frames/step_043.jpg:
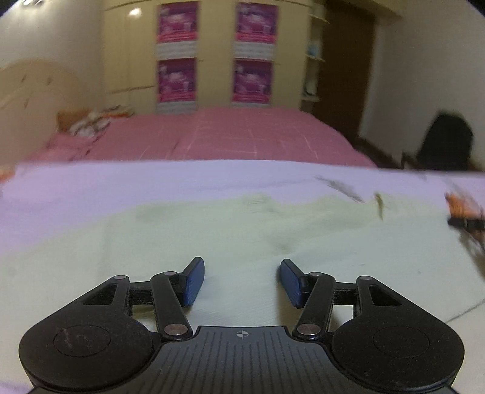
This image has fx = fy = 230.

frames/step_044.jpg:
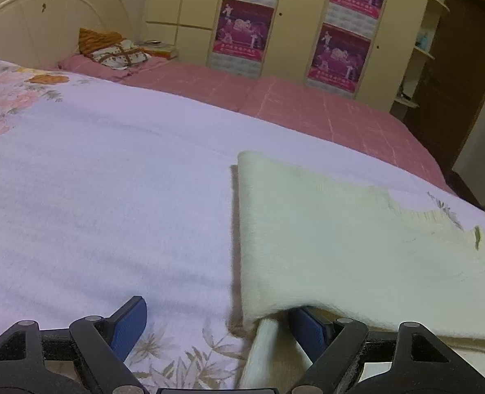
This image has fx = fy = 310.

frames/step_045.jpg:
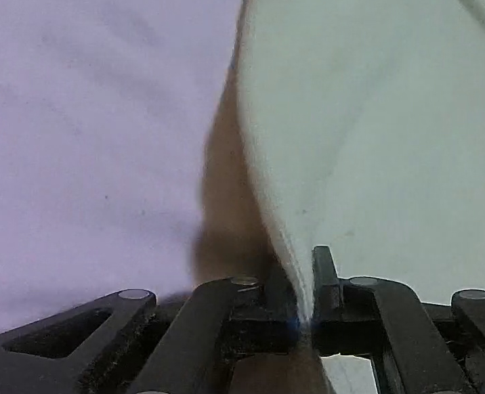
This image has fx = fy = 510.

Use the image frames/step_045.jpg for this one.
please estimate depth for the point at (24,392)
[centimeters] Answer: About 6.8 cm.
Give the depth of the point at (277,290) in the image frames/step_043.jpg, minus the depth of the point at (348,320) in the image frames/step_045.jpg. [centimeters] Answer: 3.1 cm.
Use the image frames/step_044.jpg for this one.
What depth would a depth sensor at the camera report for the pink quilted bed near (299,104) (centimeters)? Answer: About 133.9 cm.
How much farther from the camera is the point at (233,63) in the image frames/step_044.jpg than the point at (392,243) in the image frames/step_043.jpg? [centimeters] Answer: 201.8 cm.
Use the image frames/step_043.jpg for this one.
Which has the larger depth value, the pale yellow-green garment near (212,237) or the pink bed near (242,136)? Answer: The pink bed.
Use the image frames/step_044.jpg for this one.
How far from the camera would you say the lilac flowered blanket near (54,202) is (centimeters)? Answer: About 16.6 cm.
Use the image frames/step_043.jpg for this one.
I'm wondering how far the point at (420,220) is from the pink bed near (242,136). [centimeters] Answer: About 99.4 cm.
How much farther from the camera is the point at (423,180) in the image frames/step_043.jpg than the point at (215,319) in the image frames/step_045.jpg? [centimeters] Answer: 19.7 cm.
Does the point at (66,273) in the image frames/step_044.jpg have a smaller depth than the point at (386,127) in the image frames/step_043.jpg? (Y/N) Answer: Y.
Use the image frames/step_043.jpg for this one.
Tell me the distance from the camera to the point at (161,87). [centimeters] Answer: About 186.7 cm.
